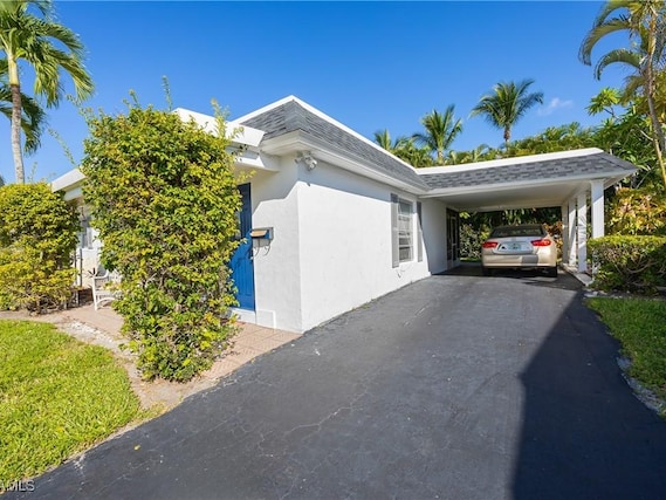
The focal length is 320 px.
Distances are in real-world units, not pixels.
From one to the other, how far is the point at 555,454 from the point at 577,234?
1130 cm

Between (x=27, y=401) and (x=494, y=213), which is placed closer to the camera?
(x=27, y=401)

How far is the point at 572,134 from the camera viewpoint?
58.3 feet

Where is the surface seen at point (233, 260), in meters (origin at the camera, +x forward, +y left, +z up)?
(6.17, 1.96, -0.20)

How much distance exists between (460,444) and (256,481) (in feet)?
5.03

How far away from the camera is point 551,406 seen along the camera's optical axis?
2.93 metres

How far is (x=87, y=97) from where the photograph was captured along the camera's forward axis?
9764 millimetres

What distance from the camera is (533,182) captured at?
348 inches

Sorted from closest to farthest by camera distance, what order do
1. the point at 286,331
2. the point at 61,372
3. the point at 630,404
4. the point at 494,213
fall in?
the point at 630,404 → the point at 61,372 → the point at 286,331 → the point at 494,213

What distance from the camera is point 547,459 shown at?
2255 mm

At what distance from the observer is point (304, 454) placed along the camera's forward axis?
2375mm

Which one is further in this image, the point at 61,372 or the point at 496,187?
the point at 496,187

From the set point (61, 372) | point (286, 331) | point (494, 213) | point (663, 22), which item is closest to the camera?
point (61, 372)

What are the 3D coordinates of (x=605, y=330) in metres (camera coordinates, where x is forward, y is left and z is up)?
(4.87, -4.14, -1.23)

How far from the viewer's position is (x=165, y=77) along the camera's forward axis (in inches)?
146

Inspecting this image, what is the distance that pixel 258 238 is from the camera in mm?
5762

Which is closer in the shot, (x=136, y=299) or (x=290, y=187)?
(x=136, y=299)

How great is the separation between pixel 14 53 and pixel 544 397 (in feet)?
45.2

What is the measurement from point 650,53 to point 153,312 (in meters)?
12.2

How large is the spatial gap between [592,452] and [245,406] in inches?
112

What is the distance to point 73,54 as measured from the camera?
935cm

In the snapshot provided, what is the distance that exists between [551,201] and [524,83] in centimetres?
1133

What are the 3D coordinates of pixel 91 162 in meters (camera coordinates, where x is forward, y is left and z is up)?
(3.52, 2.72, 0.99)
